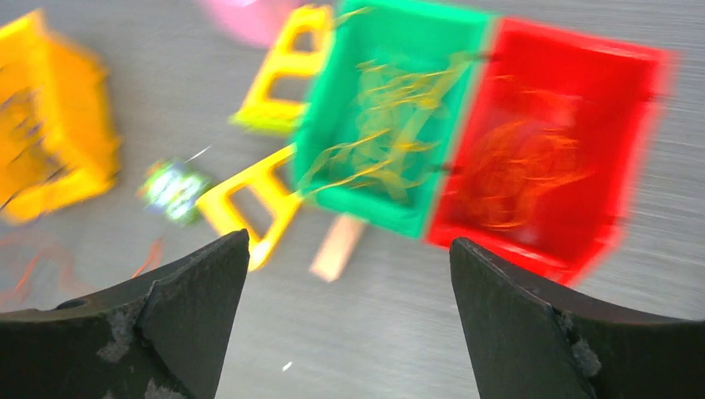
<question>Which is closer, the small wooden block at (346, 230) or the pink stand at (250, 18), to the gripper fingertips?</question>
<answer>The small wooden block is the nearer one.</answer>
